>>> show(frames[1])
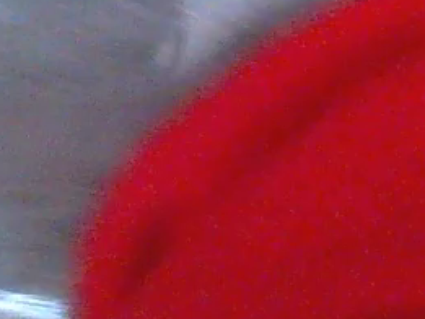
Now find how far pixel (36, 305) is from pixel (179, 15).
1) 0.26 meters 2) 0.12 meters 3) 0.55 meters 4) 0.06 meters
4
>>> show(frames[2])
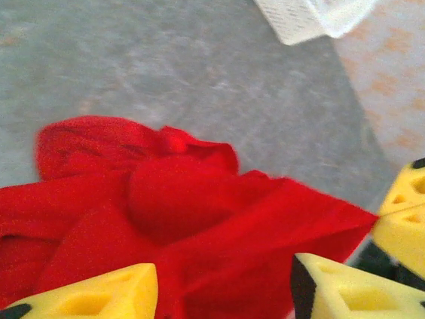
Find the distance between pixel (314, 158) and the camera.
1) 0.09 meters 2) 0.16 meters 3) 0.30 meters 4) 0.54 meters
4
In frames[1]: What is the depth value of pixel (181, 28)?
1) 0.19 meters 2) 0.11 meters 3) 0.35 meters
2
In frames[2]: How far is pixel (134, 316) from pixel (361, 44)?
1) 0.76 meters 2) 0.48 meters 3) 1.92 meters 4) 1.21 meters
1
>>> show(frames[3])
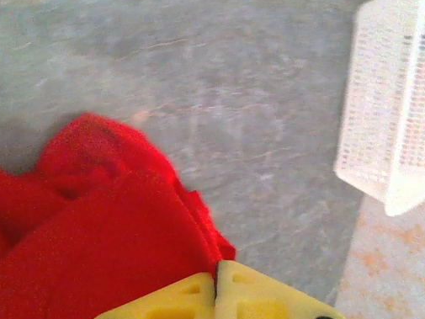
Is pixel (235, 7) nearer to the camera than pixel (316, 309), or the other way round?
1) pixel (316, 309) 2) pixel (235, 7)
1
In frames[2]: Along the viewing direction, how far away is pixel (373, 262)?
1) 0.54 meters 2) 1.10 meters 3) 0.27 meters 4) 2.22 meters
1
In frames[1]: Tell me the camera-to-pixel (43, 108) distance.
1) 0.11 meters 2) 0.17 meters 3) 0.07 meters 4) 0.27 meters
1
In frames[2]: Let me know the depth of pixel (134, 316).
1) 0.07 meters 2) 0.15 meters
1
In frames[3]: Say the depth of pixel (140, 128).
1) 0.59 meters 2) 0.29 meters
2
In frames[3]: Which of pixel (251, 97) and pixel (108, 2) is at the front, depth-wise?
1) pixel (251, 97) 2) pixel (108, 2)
2
